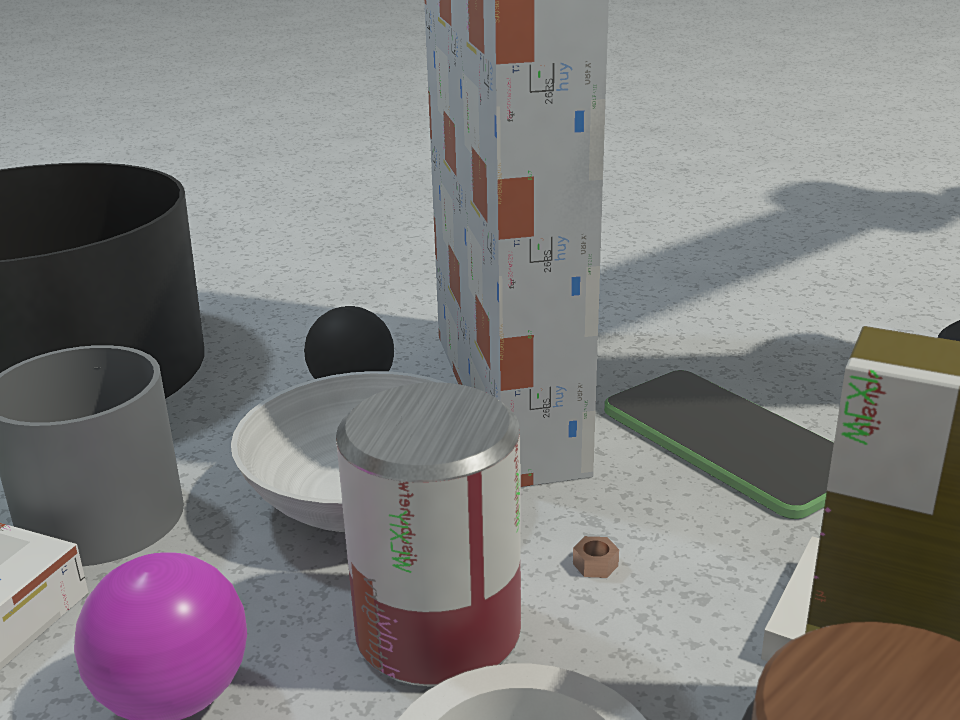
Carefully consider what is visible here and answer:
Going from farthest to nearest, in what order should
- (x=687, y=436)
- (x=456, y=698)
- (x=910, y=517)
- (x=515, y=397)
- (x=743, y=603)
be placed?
1. (x=687, y=436)
2. (x=515, y=397)
3. (x=743, y=603)
4. (x=456, y=698)
5. (x=910, y=517)

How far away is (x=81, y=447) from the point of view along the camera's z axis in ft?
1.612

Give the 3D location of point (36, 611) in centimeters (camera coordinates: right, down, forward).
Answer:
(-19.9, 11.3, 46.9)

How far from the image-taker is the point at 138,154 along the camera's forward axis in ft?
3.926

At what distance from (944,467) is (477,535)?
17.0cm

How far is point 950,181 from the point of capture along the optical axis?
1.043 meters

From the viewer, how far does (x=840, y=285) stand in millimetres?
814

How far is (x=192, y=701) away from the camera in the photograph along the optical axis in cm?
40.3

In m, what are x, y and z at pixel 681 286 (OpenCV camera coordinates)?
(0.158, -0.057, 0.819)

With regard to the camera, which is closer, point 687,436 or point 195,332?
point 687,436

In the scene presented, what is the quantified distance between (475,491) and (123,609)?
0.140m

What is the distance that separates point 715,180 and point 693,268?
24.5 cm

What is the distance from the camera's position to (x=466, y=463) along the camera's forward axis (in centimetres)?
39.4

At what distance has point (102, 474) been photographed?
502mm

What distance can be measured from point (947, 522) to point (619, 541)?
20.9cm

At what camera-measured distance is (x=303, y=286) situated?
0.836 metres
